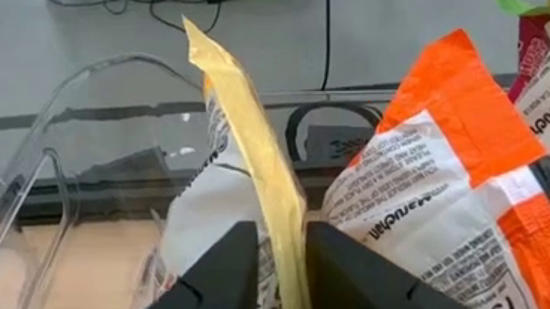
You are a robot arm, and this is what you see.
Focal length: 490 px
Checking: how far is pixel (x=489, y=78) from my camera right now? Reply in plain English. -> The camera is separated from pixel (x=489, y=78) by 4.8 in.
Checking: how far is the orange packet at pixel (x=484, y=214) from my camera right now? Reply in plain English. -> The camera is separated from the orange packet at pixel (x=484, y=214) by 4.1 in.
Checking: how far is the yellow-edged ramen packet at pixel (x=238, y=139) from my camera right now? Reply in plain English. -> The camera is separated from the yellow-edged ramen packet at pixel (x=238, y=139) by 4.6 in.
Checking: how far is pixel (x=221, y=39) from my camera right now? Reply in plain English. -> The camera is separated from pixel (x=221, y=39) by 78.1 in.
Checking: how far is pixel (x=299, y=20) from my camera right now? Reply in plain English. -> The camera is separated from pixel (x=299, y=20) by 80.7 in.
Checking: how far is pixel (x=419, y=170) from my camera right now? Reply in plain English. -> The camera is separated from pixel (x=419, y=170) by 4.9 in.
